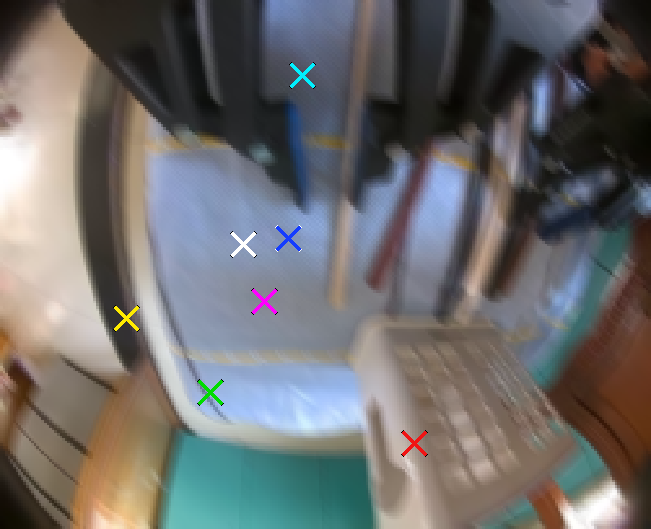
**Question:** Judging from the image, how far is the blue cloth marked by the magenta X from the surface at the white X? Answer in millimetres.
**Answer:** 41 millimeters

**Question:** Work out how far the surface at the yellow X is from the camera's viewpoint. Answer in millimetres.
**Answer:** 685 millimeters

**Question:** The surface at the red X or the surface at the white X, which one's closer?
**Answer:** the surface at the red X

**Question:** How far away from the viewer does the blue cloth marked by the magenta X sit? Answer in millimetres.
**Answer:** 160 millimeters

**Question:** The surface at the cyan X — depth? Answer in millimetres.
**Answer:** 101 millimeters

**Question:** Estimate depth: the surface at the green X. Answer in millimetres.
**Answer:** 201 millimeters

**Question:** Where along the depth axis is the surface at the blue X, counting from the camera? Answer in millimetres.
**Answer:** 142 millimeters

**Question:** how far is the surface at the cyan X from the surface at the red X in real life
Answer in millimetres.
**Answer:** 190 millimeters

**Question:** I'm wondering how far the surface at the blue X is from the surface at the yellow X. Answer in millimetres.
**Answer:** 928 millimeters

